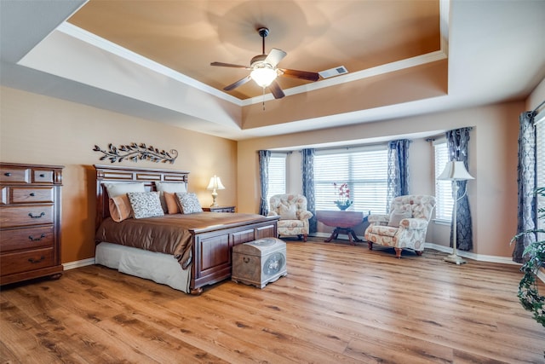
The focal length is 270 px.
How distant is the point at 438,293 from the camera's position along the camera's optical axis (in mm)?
2672

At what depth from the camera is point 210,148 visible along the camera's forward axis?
5.77 metres

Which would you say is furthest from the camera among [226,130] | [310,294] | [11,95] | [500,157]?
[226,130]

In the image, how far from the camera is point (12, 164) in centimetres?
277

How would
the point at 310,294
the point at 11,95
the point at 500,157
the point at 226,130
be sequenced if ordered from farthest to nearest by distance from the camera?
the point at 226,130 → the point at 500,157 → the point at 11,95 → the point at 310,294

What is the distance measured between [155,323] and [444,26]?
3.92 meters

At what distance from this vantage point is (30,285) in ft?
9.57

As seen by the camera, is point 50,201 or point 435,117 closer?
point 50,201

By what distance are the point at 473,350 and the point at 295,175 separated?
4739 millimetres

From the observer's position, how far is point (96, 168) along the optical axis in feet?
12.2

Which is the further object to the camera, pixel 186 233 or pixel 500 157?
pixel 500 157

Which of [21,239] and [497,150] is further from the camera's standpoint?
[497,150]

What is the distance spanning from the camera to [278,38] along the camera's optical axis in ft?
10.3

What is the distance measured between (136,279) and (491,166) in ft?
16.4

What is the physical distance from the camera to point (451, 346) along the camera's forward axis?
5.84ft

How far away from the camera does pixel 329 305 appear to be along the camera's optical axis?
2.42 m

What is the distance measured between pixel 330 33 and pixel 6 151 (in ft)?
13.1

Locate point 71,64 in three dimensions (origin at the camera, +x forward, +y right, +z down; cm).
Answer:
(292, -221, -129)

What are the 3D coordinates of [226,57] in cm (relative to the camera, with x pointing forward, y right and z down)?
(355, -61, -166)

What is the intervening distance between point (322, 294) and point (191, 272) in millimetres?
1344

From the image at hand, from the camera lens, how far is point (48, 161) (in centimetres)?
340

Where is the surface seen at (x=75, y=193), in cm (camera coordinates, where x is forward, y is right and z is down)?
(365, -272, 15)

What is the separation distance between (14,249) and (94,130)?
181cm
